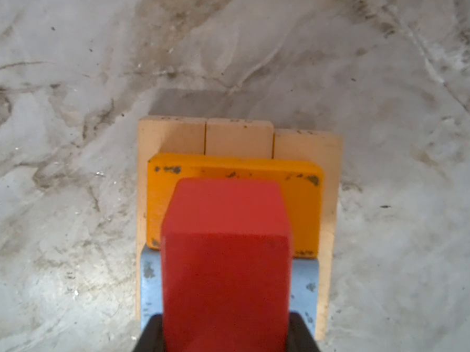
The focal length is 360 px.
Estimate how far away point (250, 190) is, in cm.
9.9
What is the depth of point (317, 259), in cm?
11.9
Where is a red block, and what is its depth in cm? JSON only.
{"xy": [228, 235], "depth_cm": 7.7}
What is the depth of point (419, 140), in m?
0.140
